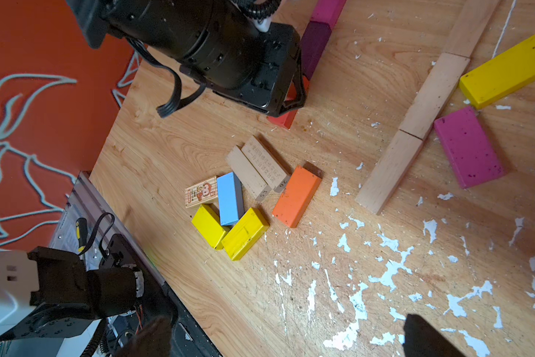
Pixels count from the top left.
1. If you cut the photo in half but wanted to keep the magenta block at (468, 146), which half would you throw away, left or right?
Left.
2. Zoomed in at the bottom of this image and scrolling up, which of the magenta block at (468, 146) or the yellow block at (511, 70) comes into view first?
The magenta block.
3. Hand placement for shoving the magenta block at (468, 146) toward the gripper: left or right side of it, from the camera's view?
Right.
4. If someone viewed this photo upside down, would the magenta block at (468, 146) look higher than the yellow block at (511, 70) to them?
Yes.
